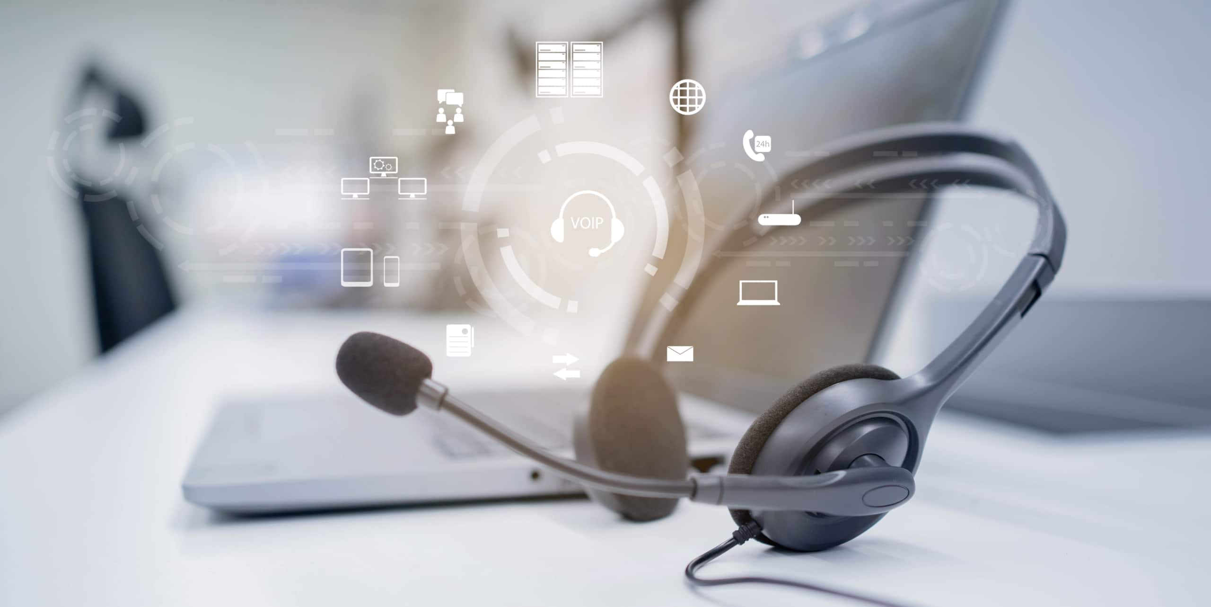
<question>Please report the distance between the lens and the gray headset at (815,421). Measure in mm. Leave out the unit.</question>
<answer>210</answer>
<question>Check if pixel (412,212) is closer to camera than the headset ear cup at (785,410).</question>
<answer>nope</answer>
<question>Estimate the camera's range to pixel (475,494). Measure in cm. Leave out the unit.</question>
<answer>25.9</answer>
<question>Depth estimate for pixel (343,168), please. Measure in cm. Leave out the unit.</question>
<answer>32.2</answer>
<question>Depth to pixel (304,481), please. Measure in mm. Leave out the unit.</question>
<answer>244</answer>
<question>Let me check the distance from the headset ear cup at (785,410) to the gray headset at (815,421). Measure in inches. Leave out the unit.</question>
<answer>0.4</answer>
